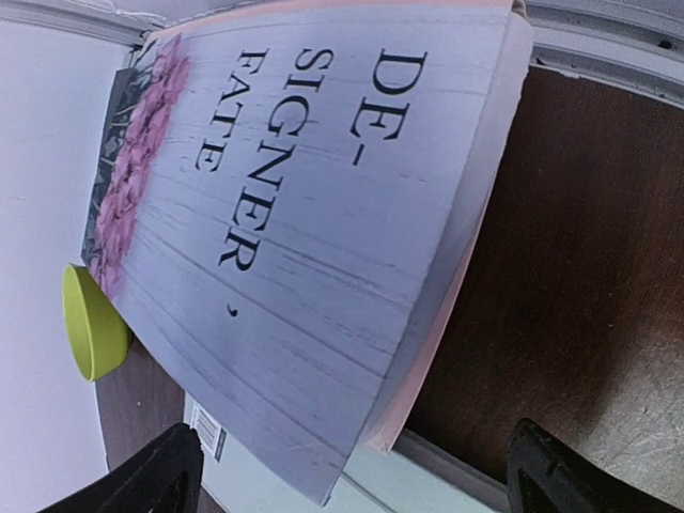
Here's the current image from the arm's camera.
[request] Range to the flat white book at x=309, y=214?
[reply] around 10.1 centimetres
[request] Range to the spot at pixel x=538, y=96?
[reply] around 10.6 centimetres
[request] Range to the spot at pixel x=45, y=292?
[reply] around 35.1 centimetres
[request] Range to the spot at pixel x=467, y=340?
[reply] around 12.6 centimetres
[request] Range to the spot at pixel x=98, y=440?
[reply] around 46.2 centimetres
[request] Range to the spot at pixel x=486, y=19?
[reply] around 8.0 centimetres
